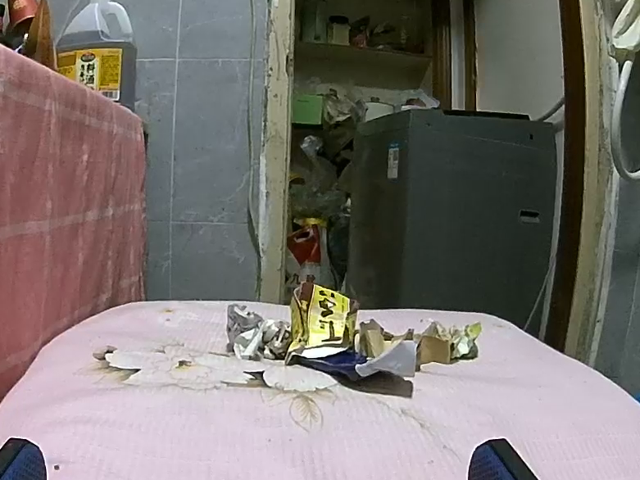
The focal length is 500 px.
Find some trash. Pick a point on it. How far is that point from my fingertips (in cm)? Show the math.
Where the fingertips would meet: at (250, 430), depth: about 13.1 cm
Trash: at (256, 337), depth: about 37.7 cm
Forward = object depth - fingertip depth = 37.7 - 13.1 = 24.6 cm
Right of the fingertips: about 0.3 cm
Down from the fingertips: about -0.7 cm
Straight-line distance = sqrt(forward^2 + right^2 + down^2) = sqrt(24.6^2 + 0.3^2 + (-0.7)^2) = 24.6 cm
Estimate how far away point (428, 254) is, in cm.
127.1
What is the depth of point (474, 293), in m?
1.30
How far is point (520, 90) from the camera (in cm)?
145.5
